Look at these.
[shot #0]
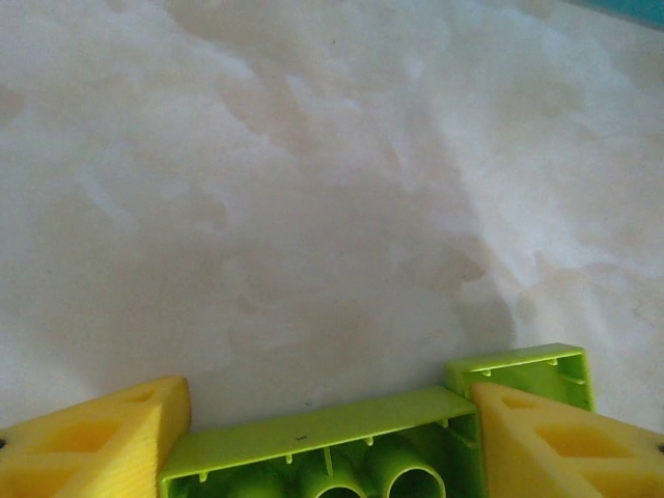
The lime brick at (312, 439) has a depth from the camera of 81 millimeters.
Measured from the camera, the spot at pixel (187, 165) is 100 millimeters away.
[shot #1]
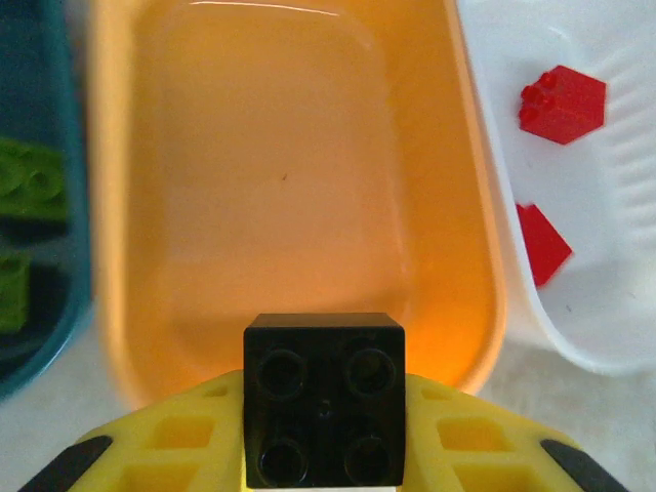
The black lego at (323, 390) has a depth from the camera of 72 millimeters.
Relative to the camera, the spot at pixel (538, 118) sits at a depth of 260 millimeters.
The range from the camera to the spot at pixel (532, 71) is 284 millimeters.
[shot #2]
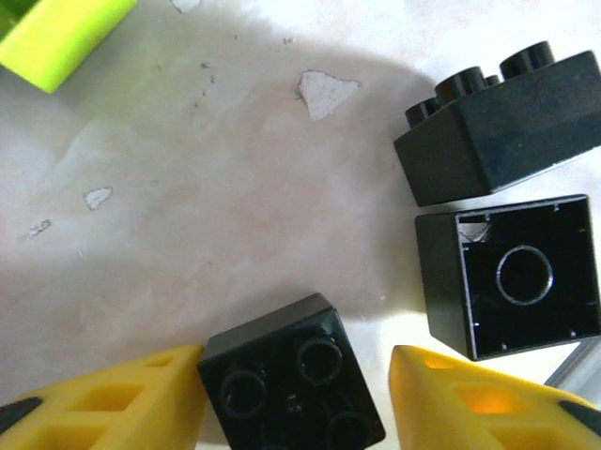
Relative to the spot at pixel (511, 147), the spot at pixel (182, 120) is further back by 26 millimeters.
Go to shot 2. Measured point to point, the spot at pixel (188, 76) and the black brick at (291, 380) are 78 millimeters apart.
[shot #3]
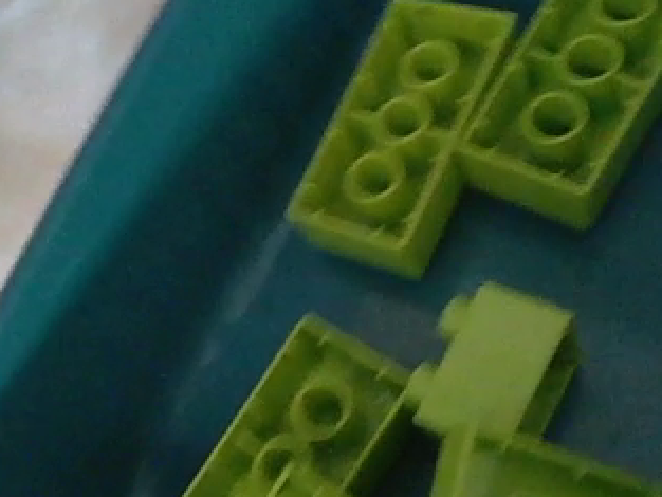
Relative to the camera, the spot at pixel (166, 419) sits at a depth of 212 millimeters.
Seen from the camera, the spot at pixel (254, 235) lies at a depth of 226 millimeters.
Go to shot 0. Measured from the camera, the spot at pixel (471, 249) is 110 millimeters away.
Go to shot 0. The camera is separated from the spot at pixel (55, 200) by 95 millimeters.
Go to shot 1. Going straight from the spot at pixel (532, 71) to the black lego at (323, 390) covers 301 millimeters.
